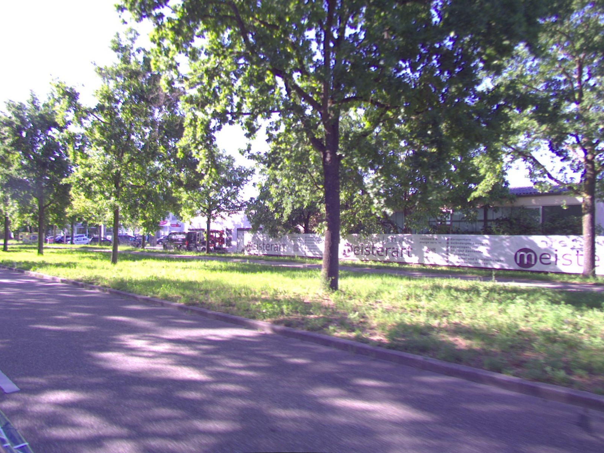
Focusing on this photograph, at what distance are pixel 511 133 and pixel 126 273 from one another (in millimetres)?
13429

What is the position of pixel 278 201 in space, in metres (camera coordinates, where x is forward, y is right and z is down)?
(26.46, -1.64, -1.73)

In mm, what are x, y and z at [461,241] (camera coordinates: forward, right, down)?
(19589, 8166, 766)

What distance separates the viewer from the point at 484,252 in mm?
18797

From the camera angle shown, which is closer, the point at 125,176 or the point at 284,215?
the point at 125,176

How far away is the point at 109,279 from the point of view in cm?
1173

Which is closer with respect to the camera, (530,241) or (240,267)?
(240,267)

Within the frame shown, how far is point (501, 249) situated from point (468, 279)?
23.9 feet

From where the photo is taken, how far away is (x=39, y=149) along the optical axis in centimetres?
2632

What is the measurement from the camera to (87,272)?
43.6ft

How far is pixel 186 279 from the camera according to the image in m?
12.0

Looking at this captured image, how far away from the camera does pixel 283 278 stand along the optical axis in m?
11.5

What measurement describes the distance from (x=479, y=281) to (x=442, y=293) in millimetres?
2635

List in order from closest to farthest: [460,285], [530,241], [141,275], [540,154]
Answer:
1. [460,285]
2. [141,275]
3. [540,154]
4. [530,241]

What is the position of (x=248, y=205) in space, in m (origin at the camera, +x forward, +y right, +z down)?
(28.39, -4.04, -1.50)

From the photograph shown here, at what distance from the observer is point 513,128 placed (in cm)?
1042

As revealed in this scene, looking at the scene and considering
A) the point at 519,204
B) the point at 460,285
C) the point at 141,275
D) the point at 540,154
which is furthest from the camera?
the point at 519,204

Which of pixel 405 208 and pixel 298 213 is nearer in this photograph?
pixel 405 208

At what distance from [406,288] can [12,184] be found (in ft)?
77.3

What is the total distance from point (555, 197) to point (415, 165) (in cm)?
1801

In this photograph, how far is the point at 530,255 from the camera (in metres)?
17.6

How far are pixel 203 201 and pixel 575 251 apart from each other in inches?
909

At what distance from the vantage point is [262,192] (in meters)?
29.5
